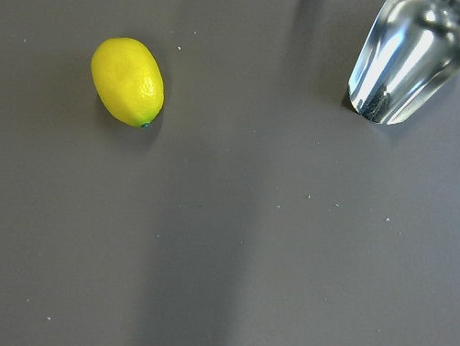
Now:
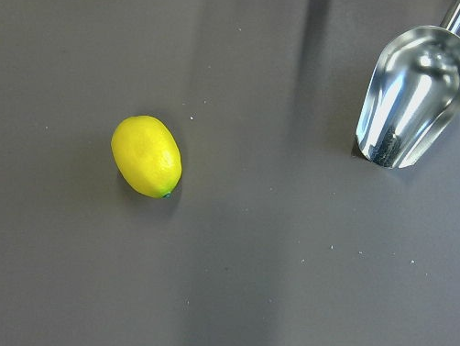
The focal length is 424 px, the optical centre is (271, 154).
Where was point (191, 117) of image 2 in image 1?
[179, 48]
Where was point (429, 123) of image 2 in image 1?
[424, 82]
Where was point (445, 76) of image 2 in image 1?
[449, 34]
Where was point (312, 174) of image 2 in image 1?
[297, 121]
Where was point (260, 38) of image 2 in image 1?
out of view
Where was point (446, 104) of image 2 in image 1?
[445, 63]
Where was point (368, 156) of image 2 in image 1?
[358, 109]
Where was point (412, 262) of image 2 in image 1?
[388, 219]
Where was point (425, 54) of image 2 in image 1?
[431, 8]
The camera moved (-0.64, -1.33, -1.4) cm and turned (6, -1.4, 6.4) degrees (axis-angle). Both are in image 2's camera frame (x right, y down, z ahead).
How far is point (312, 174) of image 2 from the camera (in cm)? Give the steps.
Same point in image 1: (297, 121)
Lens distortion: small
With the camera's turn undone = (297, 121) rotated by (-6, 1.4, -6.4) degrees = (306, 162)
Shift in y = 162 − 174 = -12 px
Pixels from centre = 162 − 154 = 8 px
Depth = (focal length × move down − pixels from centre × move ahead) / shift = (424 × (-1.33) − 8 × (-1.4)) / (-12) = (-563.92 − (-11.2)) / (-12) = -552.72 / (-12) = 46.1 cm
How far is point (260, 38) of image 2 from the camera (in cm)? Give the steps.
Same point in image 1: out of view, so can't triangulate
Estimated depth ≈ 49.4 cm
